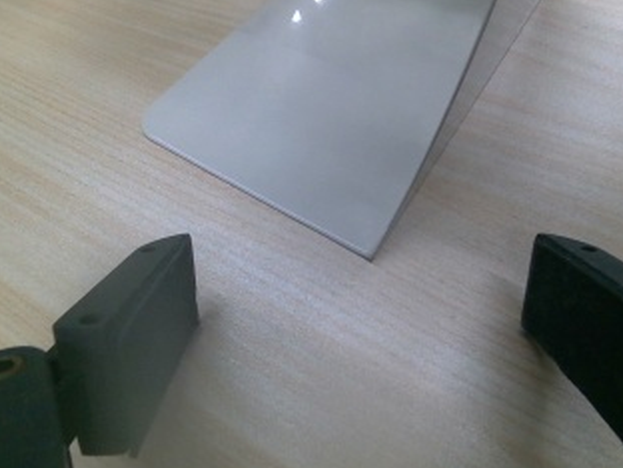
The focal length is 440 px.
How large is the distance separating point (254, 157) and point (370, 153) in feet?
0.112

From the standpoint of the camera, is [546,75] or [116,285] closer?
[116,285]

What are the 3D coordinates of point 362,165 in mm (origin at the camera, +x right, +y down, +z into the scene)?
(15, -20, 126)

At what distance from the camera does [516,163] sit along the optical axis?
0.125 meters

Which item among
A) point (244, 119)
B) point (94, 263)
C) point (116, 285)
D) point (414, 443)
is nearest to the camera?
point (116, 285)

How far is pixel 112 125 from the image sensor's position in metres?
0.137

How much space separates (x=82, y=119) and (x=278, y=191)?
0.069 meters

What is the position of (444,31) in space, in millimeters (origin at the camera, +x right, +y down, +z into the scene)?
(48, -73, 154)

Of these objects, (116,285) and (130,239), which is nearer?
(116,285)

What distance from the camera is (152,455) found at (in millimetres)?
91

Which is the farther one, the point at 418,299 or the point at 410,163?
the point at 410,163

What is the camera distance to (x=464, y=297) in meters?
0.106

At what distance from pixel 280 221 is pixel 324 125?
37 mm

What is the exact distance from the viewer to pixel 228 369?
9.9cm

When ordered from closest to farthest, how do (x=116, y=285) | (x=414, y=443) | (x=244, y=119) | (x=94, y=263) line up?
(x=116, y=285)
(x=414, y=443)
(x=94, y=263)
(x=244, y=119)

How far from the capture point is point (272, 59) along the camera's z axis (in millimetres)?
149

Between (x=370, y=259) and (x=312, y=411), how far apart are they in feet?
0.129

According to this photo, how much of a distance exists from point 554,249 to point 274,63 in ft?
0.357

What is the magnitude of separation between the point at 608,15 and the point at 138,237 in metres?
0.178

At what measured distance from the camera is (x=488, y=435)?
91 mm

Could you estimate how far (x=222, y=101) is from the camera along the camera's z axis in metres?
0.141

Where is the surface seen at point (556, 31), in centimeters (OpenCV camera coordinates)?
(8.7, -7.2, 15.2)

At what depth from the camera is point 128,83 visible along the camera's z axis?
14.6 centimetres
